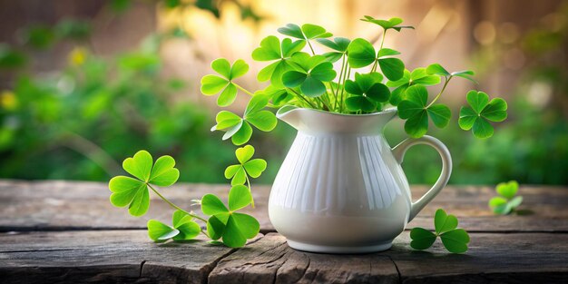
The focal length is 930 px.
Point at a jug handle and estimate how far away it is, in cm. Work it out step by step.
Pixel: (443, 174)
Edge pixels: (425, 135), (427, 203)
Span in the image = sqrt((427 - 425)**2 + (203 - 135)**2) = 68 px
Real span ~ 4.6 cm
Depth = focal length * real span / span in the image = 930 * 4.6 / 68 = 62.9 cm
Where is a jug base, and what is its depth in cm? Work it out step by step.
Pixel: (338, 249)
Edge pixels: (288, 244), (389, 248)
Span in the image = sqrt((389 - 288)**2 + (248 - 244)**2) = 101 px
Real span ~ 6.6 cm
Depth = focal length * real span / span in the image = 930 * 6.6 / 101 = 60.8 cm
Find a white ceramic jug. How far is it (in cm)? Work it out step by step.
Pixel: (345, 182)
Edge pixels: (270, 195), (450, 164)
Span in the image = sqrt((450 - 270)**2 + (195 - 164)**2) = 183 px
Real span ~ 11.7 cm
Depth = focal length * real span / span in the image = 930 * 11.7 / 183 = 59.5 cm
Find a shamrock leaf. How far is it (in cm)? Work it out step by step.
Pixel: (142, 181)
Edge pixels: (112, 204), (171, 157)
Span in the image = sqrt((171 - 112)**2 + (204 - 157)**2) = 75 px
Real span ~ 5.0 cm
Depth = focal length * real span / span in the image = 930 * 5.0 / 75 = 62.0 cm
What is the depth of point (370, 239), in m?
0.594
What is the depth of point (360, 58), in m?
0.585
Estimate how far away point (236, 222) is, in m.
0.621
